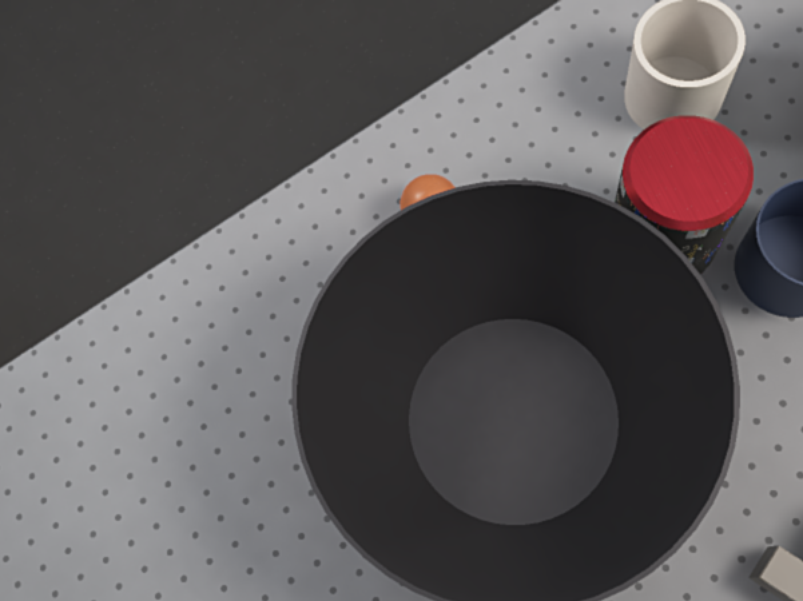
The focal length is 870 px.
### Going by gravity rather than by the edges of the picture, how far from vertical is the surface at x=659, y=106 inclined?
Approximately 0 degrees

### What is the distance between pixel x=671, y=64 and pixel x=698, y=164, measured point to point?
Approximately 172 millimeters

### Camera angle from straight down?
Approximately 20 degrees

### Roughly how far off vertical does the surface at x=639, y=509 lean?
Approximately 27 degrees

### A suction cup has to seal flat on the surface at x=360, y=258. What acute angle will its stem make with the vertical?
Approximately 81 degrees

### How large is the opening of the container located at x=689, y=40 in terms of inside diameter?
Approximately 62 millimeters

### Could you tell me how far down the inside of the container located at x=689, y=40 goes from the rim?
Approximately 67 millimeters

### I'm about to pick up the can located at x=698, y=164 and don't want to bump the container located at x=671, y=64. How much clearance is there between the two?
Approximately 41 millimeters

